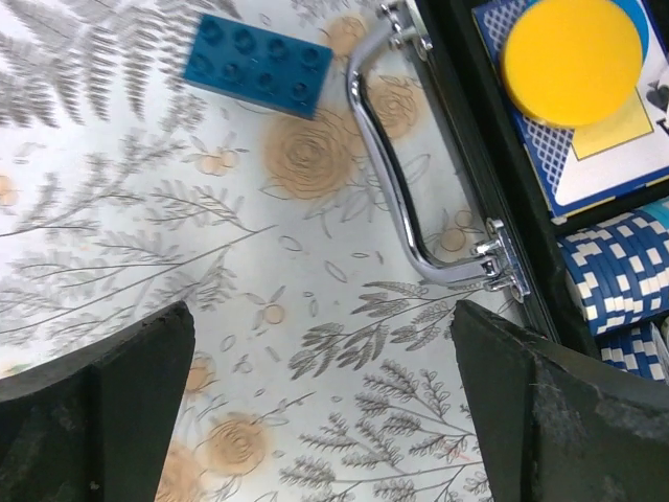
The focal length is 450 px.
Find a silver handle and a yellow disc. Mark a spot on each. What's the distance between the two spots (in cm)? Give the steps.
Silver handle: pixel (460, 269), depth ≈ 20.5 cm
Yellow disc: pixel (571, 52), depth ≈ 16.6 cm
Offset in the image plane ≈ 8.6 cm
Depth offset = 20.5 − 16.6 = 3.9 cm
Distance = √(offset in the image plane² + depth offset²) = √(8.6² + 3.9²) = 9.4 cm
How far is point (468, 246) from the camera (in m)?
0.207
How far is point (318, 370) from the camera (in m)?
0.210
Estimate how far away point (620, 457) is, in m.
0.065
